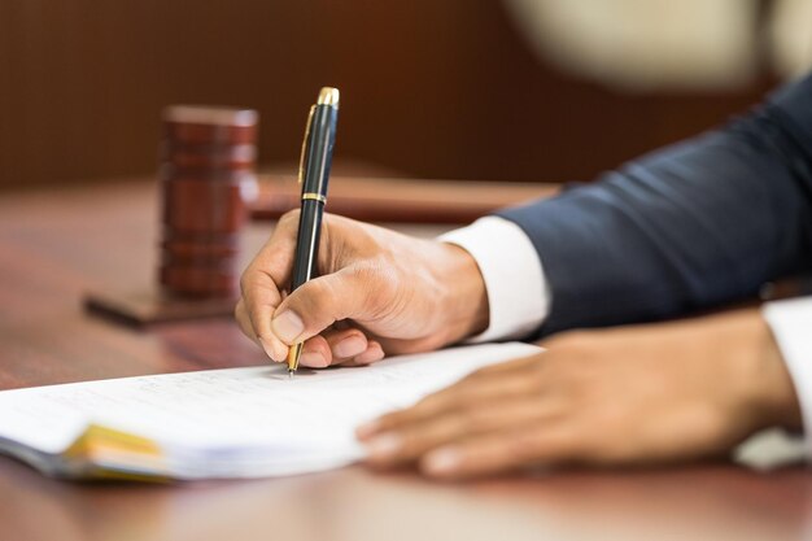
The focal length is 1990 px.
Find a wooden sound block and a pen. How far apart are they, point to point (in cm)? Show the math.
Wooden sound block: pixel (155, 308), depth ≈ 111.2 cm
Pen: pixel (311, 193), depth ≈ 95.0 cm
Offset across the image ≈ 11.1 cm
Depth offset = 111.2 − 95.0 = 16.2 cm
Distance = √(offset across the image² + depth offset²) = √(11.1² + 16.2²) = 19.6 cm
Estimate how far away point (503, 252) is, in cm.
104.4
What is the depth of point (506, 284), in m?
1.026
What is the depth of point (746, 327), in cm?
80.5
